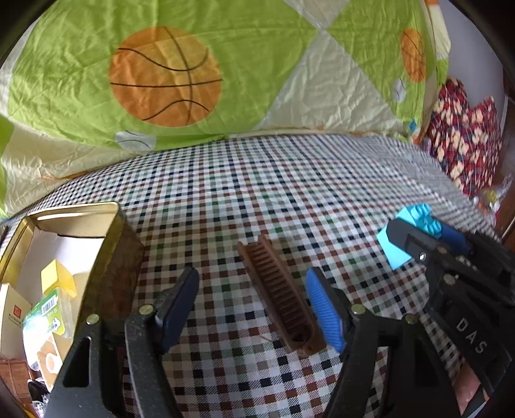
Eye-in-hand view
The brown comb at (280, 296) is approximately 2.7 cm in width.
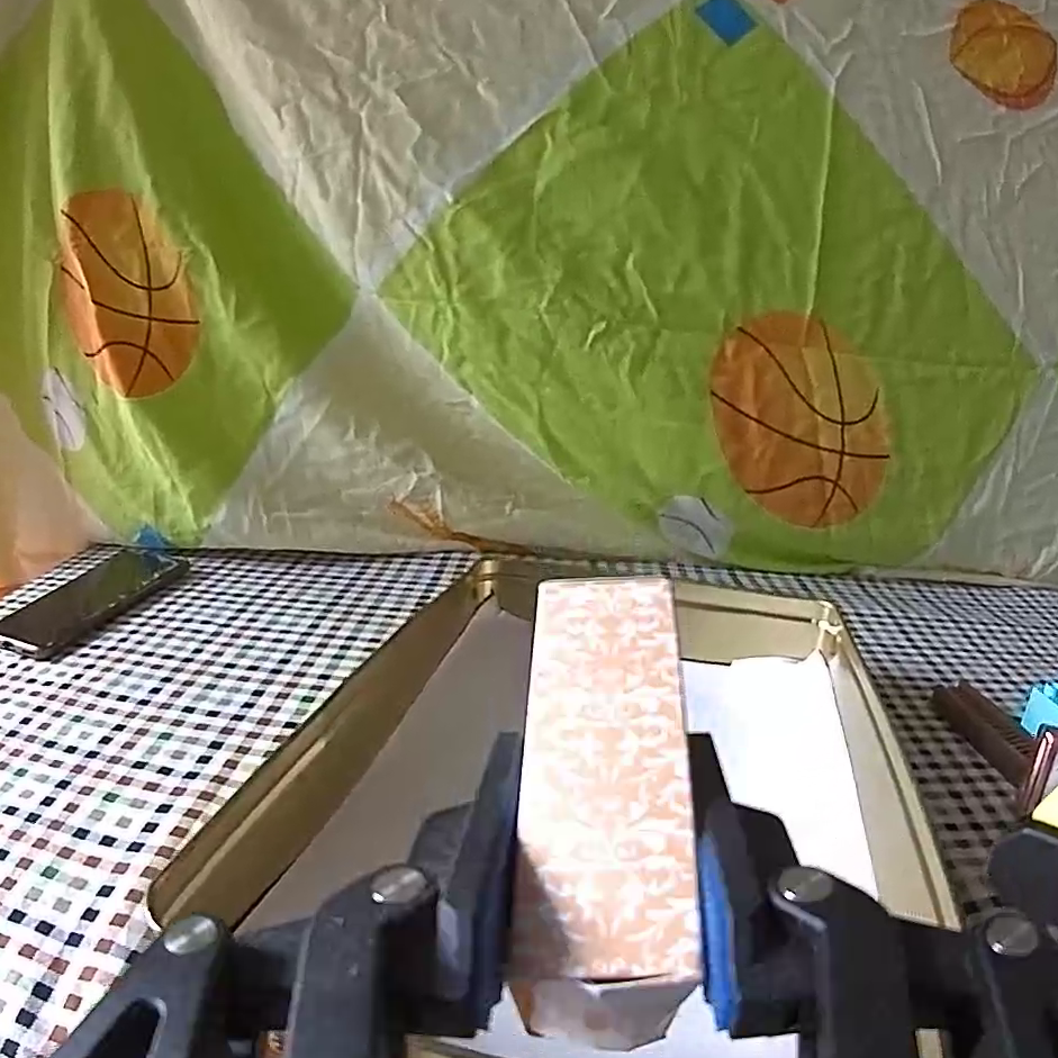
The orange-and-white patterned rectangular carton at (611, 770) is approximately 2.5 cm in width.
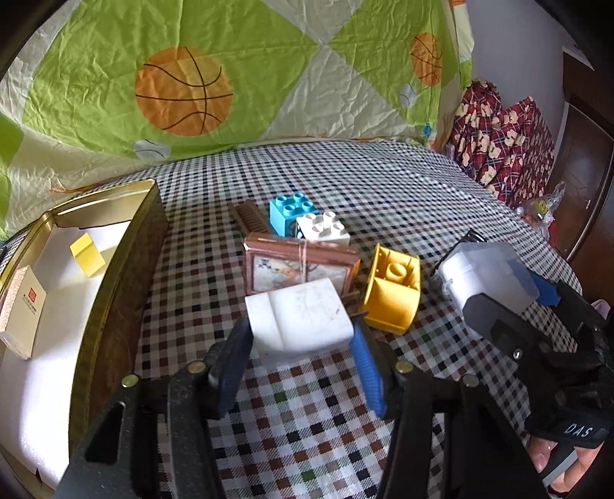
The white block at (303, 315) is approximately 4.6 cm in width.
